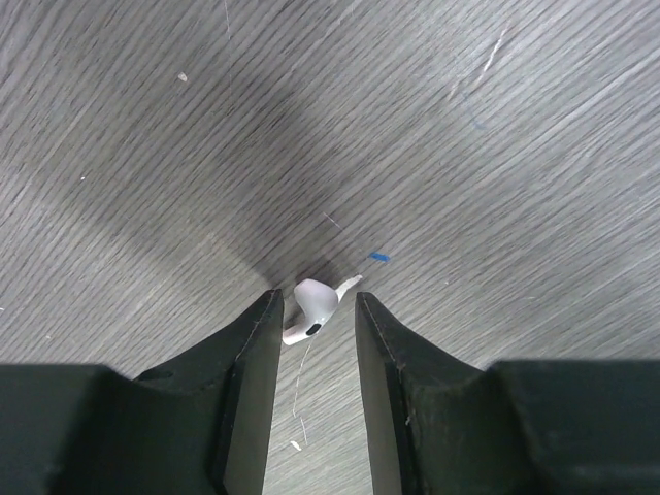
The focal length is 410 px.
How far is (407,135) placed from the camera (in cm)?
12.5

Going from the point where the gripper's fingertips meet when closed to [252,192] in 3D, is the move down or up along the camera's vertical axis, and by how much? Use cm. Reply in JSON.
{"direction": "up", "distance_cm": 3.7}

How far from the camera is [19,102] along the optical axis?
0.383 ft

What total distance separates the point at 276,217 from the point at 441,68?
0.224 feet

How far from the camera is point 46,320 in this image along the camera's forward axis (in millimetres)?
157

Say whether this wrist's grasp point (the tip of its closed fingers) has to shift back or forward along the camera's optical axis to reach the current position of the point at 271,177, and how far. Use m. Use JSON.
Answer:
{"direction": "back", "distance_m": 0.019}

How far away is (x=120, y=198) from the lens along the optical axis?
0.133 metres

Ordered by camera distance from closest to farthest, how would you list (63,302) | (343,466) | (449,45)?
(449,45), (63,302), (343,466)

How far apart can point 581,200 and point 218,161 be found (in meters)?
0.122

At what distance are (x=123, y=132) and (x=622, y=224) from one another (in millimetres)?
171

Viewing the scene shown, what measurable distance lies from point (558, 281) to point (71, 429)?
165 mm

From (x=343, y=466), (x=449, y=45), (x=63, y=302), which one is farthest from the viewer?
(x=343, y=466)

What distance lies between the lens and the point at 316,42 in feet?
0.365

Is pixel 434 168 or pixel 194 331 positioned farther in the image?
pixel 194 331

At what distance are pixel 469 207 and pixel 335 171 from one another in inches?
1.88

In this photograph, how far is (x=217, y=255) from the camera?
14.5 cm

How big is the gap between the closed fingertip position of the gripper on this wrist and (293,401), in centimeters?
6.2

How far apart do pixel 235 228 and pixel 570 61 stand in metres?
0.114

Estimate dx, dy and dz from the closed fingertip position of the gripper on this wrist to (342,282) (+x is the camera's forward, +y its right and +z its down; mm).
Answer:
(2, 9, -7)

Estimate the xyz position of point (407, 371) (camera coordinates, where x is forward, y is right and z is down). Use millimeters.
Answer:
(74, 15, 22)

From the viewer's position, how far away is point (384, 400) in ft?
0.237

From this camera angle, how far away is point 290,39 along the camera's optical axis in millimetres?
111

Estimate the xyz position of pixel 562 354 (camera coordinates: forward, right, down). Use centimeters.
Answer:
(17.5, 10.4, 4.4)

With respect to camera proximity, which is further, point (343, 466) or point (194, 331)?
point (343, 466)

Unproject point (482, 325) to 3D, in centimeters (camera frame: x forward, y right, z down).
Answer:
(16.5, 6.4, 3.0)

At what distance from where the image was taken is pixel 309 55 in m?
0.113

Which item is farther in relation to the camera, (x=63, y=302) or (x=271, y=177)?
(x=63, y=302)
